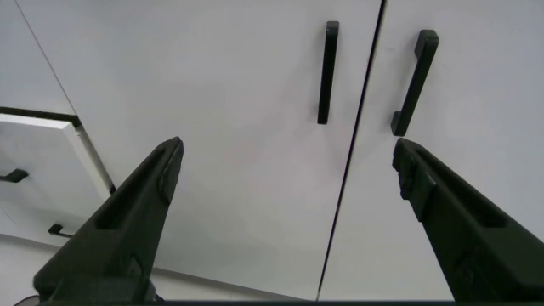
depth at the spot at pixel column 319, row 114:
0.295 m.
camera depth of the spot at pixel column 190, row 89:
0.329 m.
3D dist the spot at pixel column 528, row 13 to the spot at pixel column 534, row 272:
0.260 m.
